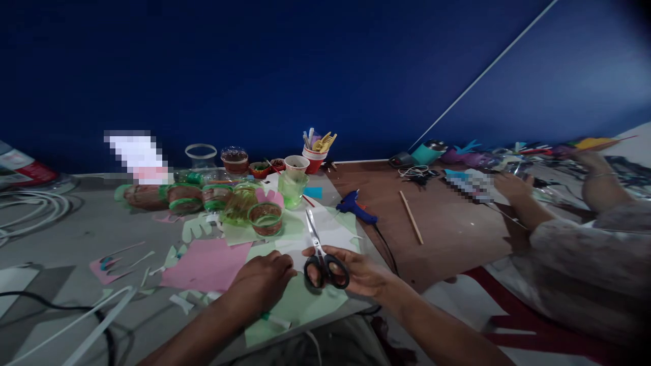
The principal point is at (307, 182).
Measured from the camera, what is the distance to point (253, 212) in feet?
1.067

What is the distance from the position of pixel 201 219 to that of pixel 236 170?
17.9 cm

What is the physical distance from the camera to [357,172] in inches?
23.37

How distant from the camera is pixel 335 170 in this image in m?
0.572

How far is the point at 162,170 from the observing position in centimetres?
38.9

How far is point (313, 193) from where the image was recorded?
47.4 cm

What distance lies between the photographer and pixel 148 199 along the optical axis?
0.336 metres

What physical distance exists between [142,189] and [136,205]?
44 millimetres

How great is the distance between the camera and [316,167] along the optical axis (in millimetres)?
533

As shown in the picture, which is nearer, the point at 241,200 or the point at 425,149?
the point at 241,200

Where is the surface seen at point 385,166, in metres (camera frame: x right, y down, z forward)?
(0.315, -0.087, 0.651)

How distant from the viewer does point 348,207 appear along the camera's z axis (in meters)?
0.428

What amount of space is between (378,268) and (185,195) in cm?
41.3

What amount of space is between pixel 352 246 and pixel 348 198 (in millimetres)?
165

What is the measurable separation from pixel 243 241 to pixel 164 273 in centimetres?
13.4

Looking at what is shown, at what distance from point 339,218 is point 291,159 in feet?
0.876

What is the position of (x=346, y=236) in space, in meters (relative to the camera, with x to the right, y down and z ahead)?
(0.091, 0.164, 0.373)

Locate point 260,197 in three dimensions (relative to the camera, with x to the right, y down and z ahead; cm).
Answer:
(-8.8, 3.8, 30.8)

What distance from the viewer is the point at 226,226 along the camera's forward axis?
0.336 metres
